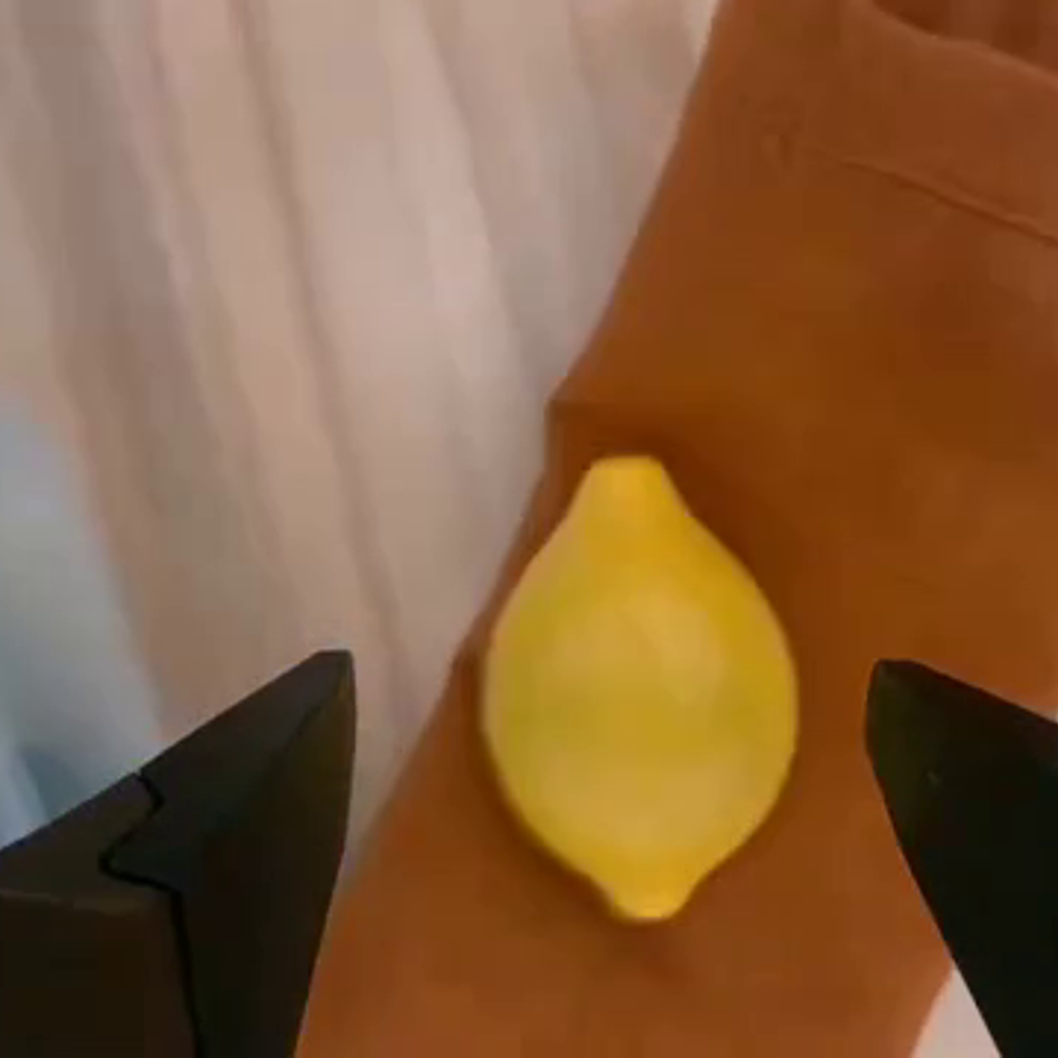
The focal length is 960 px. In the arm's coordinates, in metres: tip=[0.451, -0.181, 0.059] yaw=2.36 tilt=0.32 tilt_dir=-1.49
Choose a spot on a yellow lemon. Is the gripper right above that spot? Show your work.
Yellow lemon: at (639, 692)
Where the gripper would land: (623, 661)
Error right in the image: about 0.003 m
Error up in the image: about -0.004 m
Image right, in the arm's axes = (cos(yaw), sin(yaw)) = (cos(2.36), sin(2.36)) = (-0.710, 0.704)
Image up, in the arm's axes = (-sin(yaw), cos(yaw)) = (-0.704, -0.710)
Move = error right * image right + error up * image up = 0.003 * (-0.710, 0.704) + (-0.004) * (-0.704, -0.710) = (0.001, 0.005) m
Target = tip + move = (0.451, -0.181) + (0.001, 0.005) = (0.452, -0.176) m
Distance to move = sqrt(0.001^2 + 0.005^2) = 0.005 m
Lined up (within 0.02 m)? 0.005 < 0.02, so yes
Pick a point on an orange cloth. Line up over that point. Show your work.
Orange cloth: at (933, 324)
Where the gripper would land: (623, 661)
Error right in the image: about 0.036 m
Error up in the image: about 0.043 m
Image right, in the arm's axes = (cos(yaw), sin(yaw)) = (cos(2.36), sin(2.36)) = (-0.710, 0.704)
Image up, in the arm's axes = (-sin(yaw), cos(yaw)) = (-0.704, -0.710)
Move = error right * image right + error up * image up = 0.036 * (-0.710, 0.704) + 0.043 * (-0.704, -0.710) = (-0.056, -0.005) m
Target = tip + move = (0.451, -0.181) + (-0.056, -0.005) = (0.395, -0.186) m
Distance to move = sqrt((-0.056)^2 + (-0.005)^2) = 0.056 m
Lined up before the move (within 0.02 m)? 0.056 >= 0.02, so no
